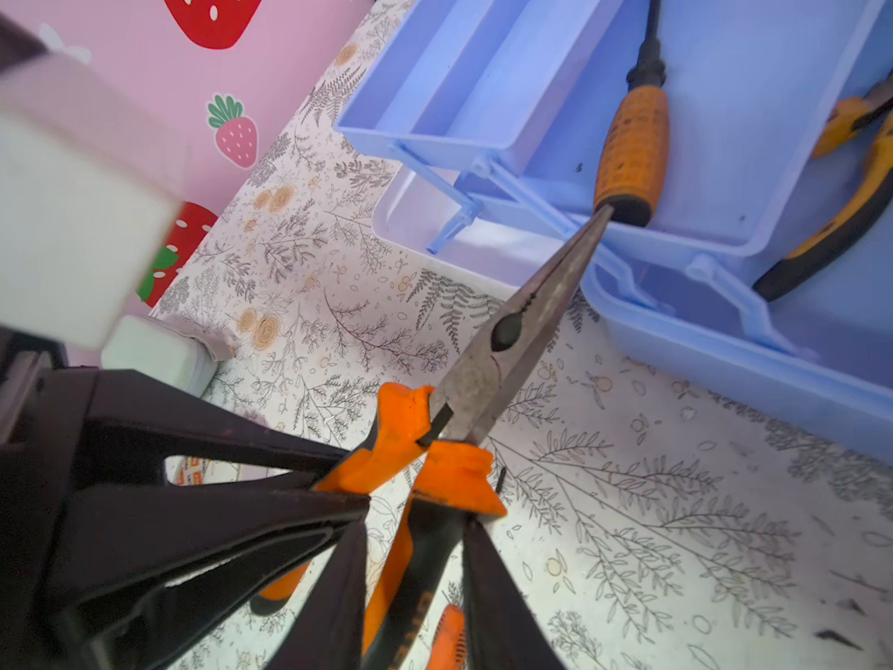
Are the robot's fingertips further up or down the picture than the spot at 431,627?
Up.
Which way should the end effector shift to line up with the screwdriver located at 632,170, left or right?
Right.
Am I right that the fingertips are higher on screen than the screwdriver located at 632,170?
No.
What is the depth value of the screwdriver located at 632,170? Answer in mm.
152 millimetres.
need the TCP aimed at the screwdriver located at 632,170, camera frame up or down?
Up.
